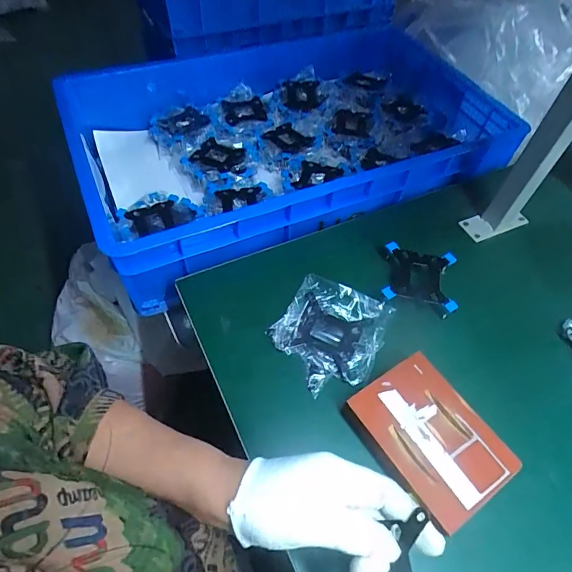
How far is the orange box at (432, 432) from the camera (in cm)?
40.0
